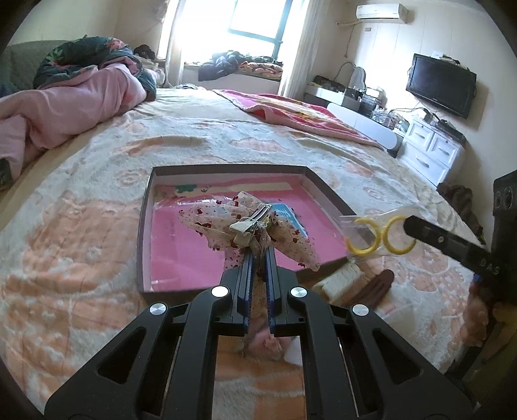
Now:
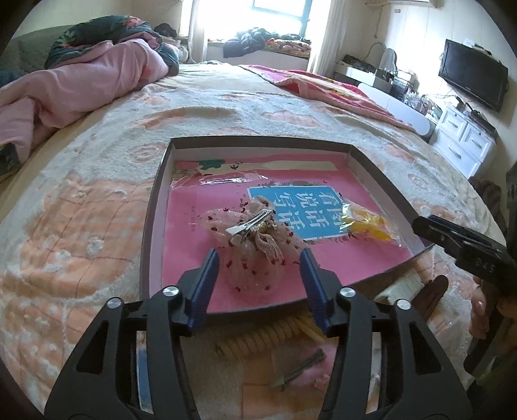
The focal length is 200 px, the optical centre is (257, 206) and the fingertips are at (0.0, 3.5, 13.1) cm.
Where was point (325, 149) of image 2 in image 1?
[283, 171]
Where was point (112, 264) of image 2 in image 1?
[109, 266]
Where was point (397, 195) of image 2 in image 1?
[343, 206]
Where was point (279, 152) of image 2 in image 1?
[243, 176]
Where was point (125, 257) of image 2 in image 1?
[121, 260]
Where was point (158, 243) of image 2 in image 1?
[147, 249]
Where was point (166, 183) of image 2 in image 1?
[150, 203]
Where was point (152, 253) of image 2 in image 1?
[144, 257]
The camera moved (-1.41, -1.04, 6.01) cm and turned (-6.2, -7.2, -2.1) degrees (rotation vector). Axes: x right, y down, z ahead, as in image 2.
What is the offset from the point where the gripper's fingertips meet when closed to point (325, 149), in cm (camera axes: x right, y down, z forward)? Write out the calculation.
Match in image 1: (283, 171)
Lens distortion: too large to triangulate
Depth ≈ 31.4 cm
Right of the camera ≈ 11.4 cm
Down from the camera ≈ -9.6 cm
Offset = (right, down, depth) - fingertips = (11.4, -9.6, 31.4) - (0.0, 3.5, 13.1) = (11.4, -13.1, 18.3) cm
Would closing now pinch that exact spot? no
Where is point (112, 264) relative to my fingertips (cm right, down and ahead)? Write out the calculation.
Match in image 1: (109, 266)
Lens distortion: too large to triangulate
Depth ≈ 14.2 cm
Right of the camera ≈ -13.4 cm
Down from the camera ≈ 5.4 cm
Offset = (right, down, depth) - fingertips = (-13.4, 5.4, 14.2) - (0.0, 3.5, 13.1) = (-13.4, 1.9, 1.1) cm
Would closing now pinch that exact spot? no
